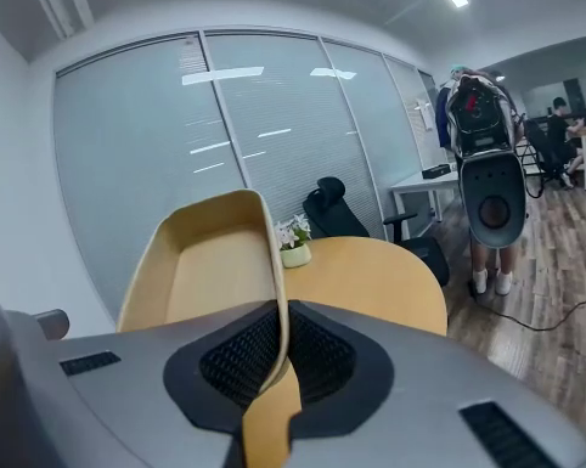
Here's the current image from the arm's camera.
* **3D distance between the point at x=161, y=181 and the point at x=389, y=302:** 111 cm
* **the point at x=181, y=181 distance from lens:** 88 cm
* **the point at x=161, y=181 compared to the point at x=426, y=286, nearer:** the point at x=426, y=286
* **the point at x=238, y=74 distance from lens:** 91 cm
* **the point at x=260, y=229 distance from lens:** 17 cm
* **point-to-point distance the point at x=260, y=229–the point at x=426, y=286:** 44 cm
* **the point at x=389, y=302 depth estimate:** 40 cm
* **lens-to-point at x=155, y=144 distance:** 78 cm
